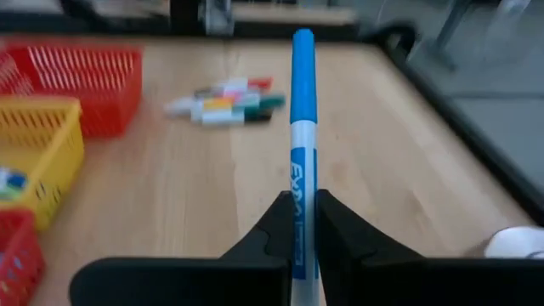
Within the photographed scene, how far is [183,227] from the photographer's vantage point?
233 millimetres

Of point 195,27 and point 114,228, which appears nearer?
point 114,228

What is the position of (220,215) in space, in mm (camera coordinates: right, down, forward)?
(-48, 54, 243)

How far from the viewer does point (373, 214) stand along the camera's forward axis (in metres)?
0.258

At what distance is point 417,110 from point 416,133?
54 millimetres

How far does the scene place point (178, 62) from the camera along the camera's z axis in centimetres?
42.0

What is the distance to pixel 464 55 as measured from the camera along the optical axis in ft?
8.411

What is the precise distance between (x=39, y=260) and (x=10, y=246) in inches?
1.44

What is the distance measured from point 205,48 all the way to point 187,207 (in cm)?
31.2

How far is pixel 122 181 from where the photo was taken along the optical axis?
26.0 centimetres

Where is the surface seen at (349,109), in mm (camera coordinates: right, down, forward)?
(102, -62, 374)

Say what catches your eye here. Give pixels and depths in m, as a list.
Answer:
- blue cap (303, 76): 0.112 m

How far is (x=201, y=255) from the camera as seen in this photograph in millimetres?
217

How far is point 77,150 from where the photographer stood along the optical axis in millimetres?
251

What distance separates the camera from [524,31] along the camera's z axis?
10.422 feet

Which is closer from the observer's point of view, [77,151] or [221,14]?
[77,151]

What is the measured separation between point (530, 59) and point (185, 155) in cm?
359.0

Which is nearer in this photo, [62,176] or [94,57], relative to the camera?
[62,176]
